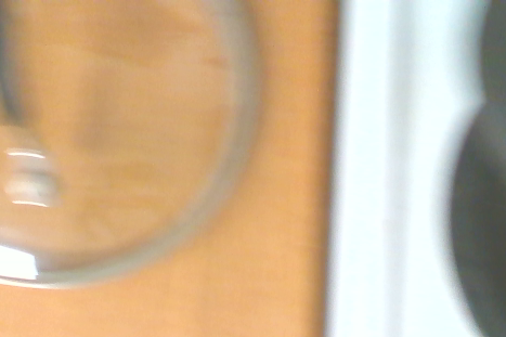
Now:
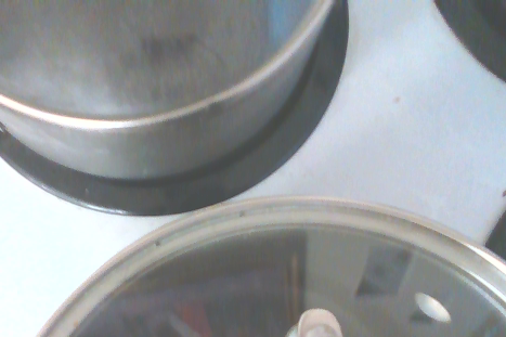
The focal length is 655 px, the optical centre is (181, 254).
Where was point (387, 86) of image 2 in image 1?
out of view
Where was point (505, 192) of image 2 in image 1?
out of view
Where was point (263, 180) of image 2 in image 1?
out of view
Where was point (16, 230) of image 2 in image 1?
out of view
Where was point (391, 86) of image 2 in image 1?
out of view
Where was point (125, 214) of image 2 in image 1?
out of view
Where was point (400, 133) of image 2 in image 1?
out of view
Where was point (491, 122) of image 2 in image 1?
out of view
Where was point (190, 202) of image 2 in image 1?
out of view
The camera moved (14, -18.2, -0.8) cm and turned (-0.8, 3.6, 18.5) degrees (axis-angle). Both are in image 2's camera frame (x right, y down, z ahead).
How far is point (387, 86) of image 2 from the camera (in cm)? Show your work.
In image 1: out of view, so can't triangulate
Depth by eye ≈ 32.4 cm
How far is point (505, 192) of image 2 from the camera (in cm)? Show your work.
In image 1: out of view, so can't triangulate
Depth by eye ≈ 32.1 cm
